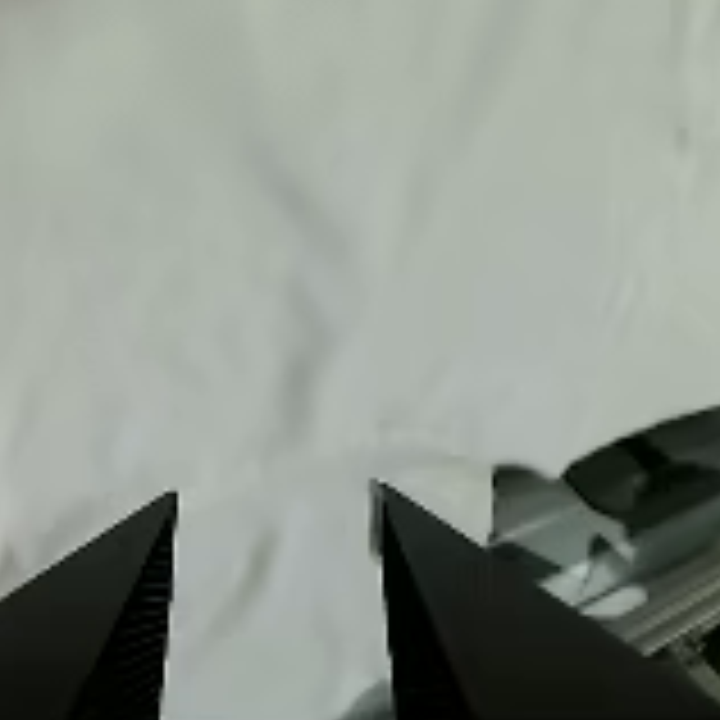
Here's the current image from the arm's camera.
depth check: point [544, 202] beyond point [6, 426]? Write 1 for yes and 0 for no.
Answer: 1
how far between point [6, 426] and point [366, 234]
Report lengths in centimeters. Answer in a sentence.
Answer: They're about 12.1 cm apart.
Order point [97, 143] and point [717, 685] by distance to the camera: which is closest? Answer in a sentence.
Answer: That would be point [97, 143].
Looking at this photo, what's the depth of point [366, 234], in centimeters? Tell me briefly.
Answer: Estimated at 33.2 cm.
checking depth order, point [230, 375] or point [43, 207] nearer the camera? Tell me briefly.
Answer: Should be point [43, 207].
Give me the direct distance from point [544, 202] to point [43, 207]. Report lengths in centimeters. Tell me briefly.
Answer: Roughly 18.8 cm in a straight line.
